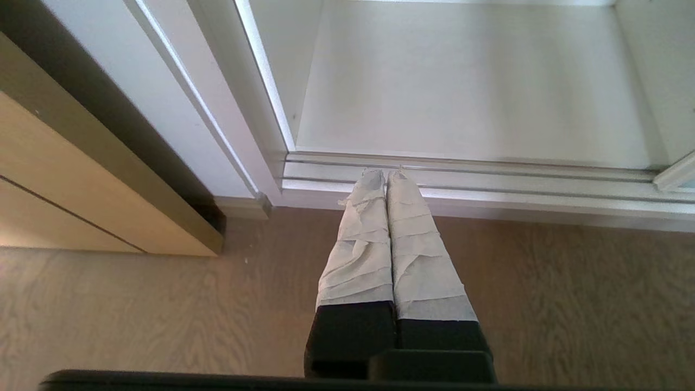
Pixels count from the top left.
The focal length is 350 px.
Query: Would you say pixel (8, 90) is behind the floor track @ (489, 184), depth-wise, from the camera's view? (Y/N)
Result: N.
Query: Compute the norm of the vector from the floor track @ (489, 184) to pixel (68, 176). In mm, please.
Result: Straight line: 648 mm.
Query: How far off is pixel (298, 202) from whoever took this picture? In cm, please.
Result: Approximately 71.8 cm.
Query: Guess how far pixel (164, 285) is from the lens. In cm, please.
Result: Close to 66.6 cm.
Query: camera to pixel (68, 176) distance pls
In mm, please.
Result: About 393 mm.
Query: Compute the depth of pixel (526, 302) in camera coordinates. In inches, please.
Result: It's about 25.5 in away.
